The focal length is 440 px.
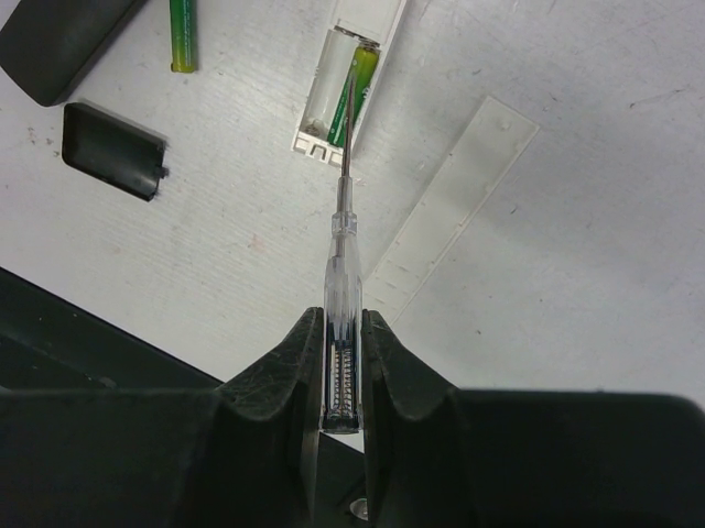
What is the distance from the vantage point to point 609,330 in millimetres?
249

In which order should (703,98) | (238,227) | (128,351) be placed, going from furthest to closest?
(128,351) > (238,227) > (703,98)

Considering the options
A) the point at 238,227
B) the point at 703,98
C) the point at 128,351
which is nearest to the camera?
the point at 703,98

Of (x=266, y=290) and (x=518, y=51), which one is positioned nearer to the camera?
(x=518, y=51)

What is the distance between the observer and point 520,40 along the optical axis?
7.44 inches

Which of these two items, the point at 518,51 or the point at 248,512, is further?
the point at 518,51

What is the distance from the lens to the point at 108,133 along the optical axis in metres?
0.240

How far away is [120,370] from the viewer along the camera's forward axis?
342 mm

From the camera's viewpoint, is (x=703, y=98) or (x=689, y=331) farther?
(x=689, y=331)

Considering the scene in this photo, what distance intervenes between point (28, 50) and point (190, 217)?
0.114m

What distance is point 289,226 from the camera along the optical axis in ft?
0.835

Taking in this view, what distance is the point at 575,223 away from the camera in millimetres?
223

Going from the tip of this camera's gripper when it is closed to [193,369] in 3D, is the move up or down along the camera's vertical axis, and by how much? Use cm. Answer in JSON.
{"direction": "down", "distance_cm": 6.2}

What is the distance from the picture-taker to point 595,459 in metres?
0.031

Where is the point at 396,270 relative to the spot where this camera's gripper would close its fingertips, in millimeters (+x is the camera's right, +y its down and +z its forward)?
(30, -14, 104)

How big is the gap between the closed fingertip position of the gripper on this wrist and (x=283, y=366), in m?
0.060

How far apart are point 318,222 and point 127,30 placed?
13.8 centimetres

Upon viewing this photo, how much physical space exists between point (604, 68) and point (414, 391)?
0.606 ft

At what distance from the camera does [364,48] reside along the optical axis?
18.2cm

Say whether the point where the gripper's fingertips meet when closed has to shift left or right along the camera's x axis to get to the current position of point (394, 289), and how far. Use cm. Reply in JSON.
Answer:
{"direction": "right", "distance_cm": 3.0}

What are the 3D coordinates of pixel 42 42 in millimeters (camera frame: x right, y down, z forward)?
(-155, -111, 216)

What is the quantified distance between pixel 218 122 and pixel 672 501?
241 mm

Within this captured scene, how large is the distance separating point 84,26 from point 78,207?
0.113 metres

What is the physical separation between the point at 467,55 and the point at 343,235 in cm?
11.3

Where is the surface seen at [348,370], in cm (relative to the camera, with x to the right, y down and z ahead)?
(0.0, 3.1, 12.6)

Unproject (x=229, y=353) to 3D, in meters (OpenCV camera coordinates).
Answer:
(-0.087, 0.066, 0.314)

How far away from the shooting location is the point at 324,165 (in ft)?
0.764
